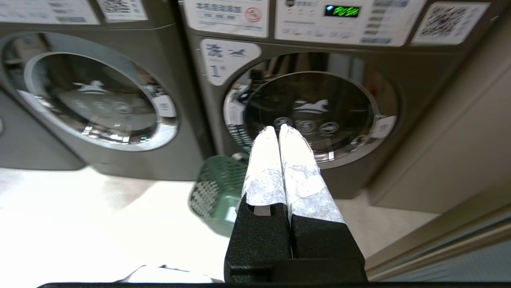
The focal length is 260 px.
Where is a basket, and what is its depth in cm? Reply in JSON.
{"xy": [218, 188], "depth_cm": 120.3}
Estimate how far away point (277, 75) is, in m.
0.69
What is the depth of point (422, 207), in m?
1.23
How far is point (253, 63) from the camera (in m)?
0.66
